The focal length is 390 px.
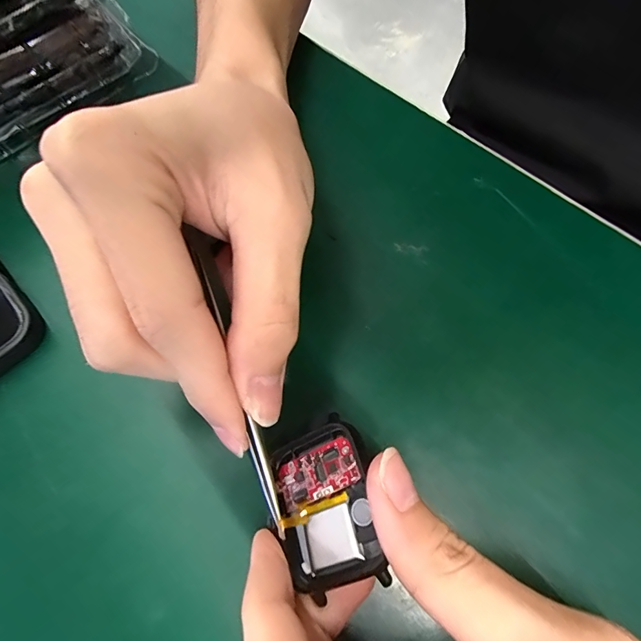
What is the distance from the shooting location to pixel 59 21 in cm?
19.9

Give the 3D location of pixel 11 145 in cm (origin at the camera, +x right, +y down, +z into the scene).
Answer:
(-17.6, -10.0, 22.0)

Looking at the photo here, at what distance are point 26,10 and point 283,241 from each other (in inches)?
7.31

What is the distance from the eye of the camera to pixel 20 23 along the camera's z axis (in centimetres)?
18.7

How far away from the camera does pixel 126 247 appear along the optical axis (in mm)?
100

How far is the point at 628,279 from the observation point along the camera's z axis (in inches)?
6.33

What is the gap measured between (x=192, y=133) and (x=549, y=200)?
161mm

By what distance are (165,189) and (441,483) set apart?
0.13 meters

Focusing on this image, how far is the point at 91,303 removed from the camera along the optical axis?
110 millimetres

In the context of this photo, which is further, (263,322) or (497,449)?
(497,449)

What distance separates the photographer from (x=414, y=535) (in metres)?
0.10

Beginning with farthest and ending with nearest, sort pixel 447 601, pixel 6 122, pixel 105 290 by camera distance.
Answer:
pixel 6 122 > pixel 105 290 > pixel 447 601

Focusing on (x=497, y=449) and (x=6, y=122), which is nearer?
(x=497, y=449)

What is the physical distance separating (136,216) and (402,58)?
5.092ft

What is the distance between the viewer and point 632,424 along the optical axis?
14.2 centimetres

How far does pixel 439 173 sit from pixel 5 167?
9.65 inches

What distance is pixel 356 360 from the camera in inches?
6.24

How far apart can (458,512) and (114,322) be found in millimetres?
128

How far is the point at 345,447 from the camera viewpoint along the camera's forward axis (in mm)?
123

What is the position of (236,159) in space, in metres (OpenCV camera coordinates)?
(-0.027, -0.052, 0.124)

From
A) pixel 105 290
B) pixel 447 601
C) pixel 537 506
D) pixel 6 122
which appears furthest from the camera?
pixel 6 122

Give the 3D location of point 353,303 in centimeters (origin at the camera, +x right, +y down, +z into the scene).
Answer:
(1.4, -0.7, 16.8)

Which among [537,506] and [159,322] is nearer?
[159,322]
